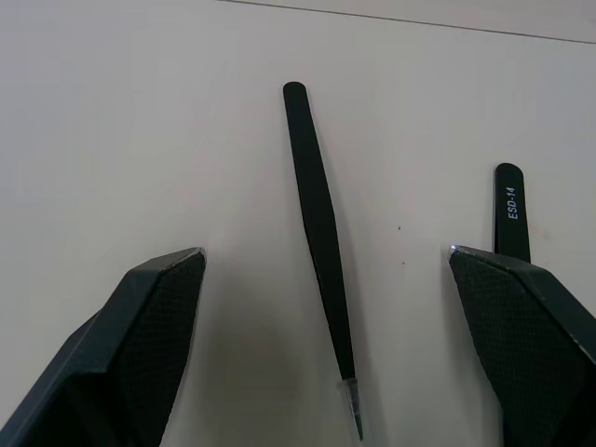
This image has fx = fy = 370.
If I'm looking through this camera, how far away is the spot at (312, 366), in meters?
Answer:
Approx. 0.09 meters.
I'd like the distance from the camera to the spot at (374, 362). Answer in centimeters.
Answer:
Approx. 9 centimeters.
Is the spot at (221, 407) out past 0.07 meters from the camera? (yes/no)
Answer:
Yes.
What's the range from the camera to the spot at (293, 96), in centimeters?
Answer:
Approx. 13 centimeters.
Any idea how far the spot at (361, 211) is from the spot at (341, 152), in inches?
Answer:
Approx. 1 inch.
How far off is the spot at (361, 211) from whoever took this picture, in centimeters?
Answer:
Approx. 11 centimeters.
